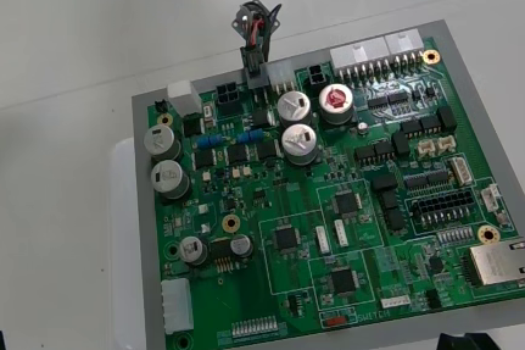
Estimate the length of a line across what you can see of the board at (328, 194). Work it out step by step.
Physical size: about 17.4 cm
Edges: (156, 226), (488, 165)
Apparent size = sqrt((488 - 156)^2 + (226 - 165)^2) = 338 px
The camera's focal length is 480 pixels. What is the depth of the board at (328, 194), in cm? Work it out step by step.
Distance = focal length * physical size / apparent size = 480 * 17.4 / 338 = 24.7 cm
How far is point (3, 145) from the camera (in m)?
0.489
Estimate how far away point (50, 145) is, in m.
0.474
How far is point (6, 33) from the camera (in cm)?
56.7
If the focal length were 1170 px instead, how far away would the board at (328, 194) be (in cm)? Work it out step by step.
Distance = focal length * physical size / apparent size = 1170 * 17.4 / 338 = 60.2 cm
